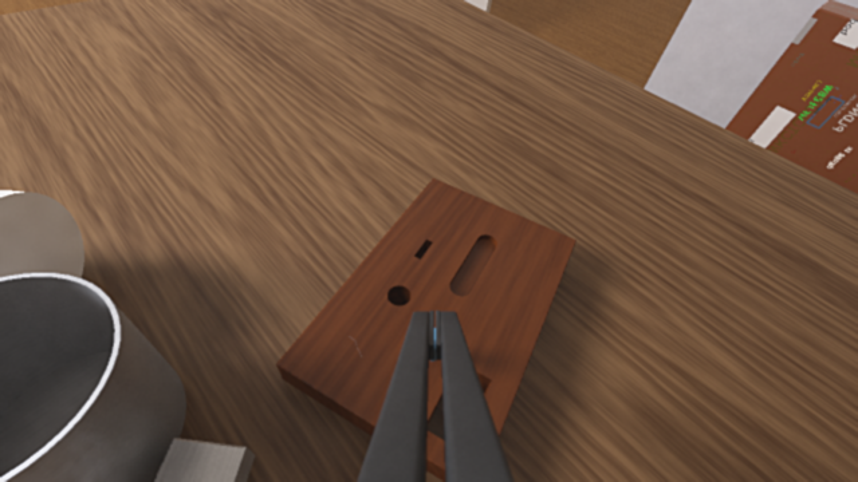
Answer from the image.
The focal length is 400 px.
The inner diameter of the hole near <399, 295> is 1.2 centimeters.
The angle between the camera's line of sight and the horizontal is 50 deg.
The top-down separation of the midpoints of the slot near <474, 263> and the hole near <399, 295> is 4.7 centimeters.
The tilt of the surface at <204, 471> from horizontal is 0 deg.
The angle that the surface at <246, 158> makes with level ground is 0 deg.
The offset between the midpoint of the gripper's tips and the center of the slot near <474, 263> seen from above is 6.4 centimeters.
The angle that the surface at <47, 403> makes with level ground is 0 deg.
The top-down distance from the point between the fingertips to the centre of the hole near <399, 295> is 3.7 centimeters.
